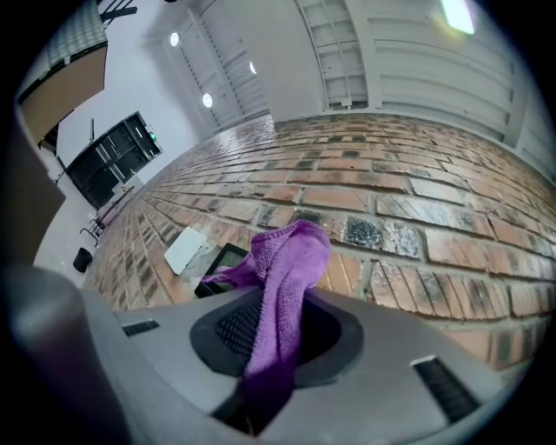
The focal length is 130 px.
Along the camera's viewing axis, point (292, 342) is 0.070 m out.
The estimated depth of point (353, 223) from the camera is 0.164 m.
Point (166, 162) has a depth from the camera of 3.666 m.
